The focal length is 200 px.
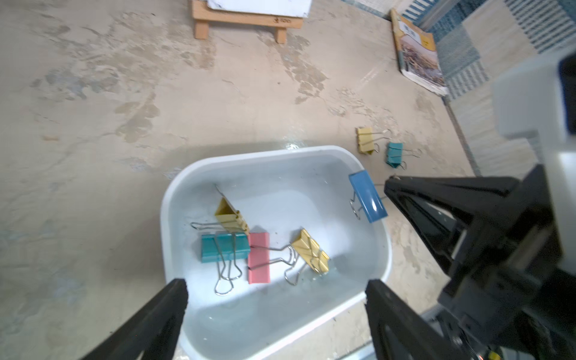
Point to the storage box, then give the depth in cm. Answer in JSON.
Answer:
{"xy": [268, 156], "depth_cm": 21.3}

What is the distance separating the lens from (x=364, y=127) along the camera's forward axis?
421 millimetres

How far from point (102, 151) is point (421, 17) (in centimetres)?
94.0

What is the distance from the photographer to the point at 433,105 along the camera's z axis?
1.886 feet

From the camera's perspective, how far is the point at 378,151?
41.4cm

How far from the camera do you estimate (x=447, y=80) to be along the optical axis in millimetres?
665

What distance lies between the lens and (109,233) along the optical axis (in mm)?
205

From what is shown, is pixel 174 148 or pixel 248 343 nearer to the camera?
pixel 248 343

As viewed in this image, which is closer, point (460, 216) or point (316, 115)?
point (460, 216)

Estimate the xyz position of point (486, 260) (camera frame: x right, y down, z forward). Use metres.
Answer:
(0.124, 0.048, 0.119)

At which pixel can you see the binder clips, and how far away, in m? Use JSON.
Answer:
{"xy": [258, 257], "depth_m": 0.230}

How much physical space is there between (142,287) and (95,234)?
6.9 cm

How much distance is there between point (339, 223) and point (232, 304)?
17.5 centimetres

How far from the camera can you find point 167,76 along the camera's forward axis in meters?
0.284

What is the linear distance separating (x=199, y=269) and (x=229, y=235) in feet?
0.140

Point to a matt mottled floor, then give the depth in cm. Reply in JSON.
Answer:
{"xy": [156, 93], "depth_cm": 27.0}

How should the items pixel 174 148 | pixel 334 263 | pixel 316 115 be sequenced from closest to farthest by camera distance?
pixel 174 148 < pixel 334 263 < pixel 316 115

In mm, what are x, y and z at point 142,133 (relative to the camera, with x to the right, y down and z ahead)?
(-167, -47, 247)

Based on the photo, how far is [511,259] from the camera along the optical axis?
4.23 inches

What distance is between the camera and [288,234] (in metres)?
0.266
